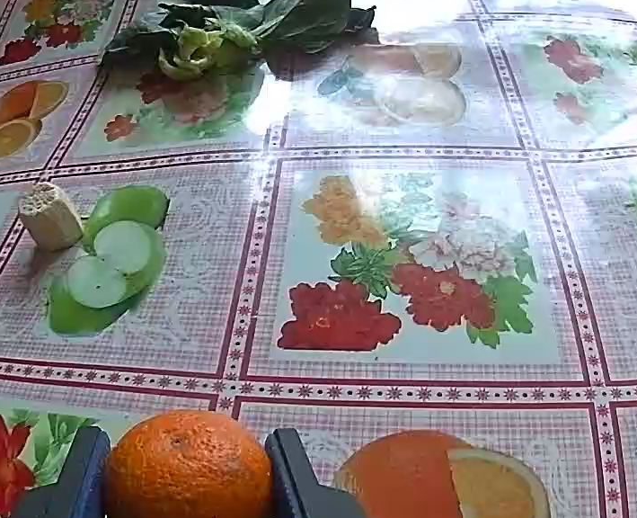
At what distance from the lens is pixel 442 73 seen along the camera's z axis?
287mm

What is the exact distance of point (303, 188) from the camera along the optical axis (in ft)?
0.785

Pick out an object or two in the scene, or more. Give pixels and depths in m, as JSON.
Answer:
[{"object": "orange", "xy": [187, 494], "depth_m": 0.093}]

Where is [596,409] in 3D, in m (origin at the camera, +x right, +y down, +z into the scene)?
(0.092, 0.045, 0.158)

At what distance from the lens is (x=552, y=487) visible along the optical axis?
14.3cm

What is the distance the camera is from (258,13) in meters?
0.339

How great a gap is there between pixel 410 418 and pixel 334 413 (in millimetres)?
24

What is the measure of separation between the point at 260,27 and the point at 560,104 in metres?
0.180

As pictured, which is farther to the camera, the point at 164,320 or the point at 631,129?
the point at 631,129

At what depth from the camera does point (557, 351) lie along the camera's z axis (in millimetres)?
174

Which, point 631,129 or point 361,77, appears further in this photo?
point 361,77

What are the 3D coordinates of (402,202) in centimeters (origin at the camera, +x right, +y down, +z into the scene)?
(3.6, -2.3, 22.9)

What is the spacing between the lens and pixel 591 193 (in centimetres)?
22.1

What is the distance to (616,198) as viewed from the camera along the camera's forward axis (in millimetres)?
216

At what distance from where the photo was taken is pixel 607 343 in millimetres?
173

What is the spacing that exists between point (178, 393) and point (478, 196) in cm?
14.5

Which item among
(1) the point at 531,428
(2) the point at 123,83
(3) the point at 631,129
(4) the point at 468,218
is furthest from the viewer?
(2) the point at 123,83

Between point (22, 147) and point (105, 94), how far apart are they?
63 mm
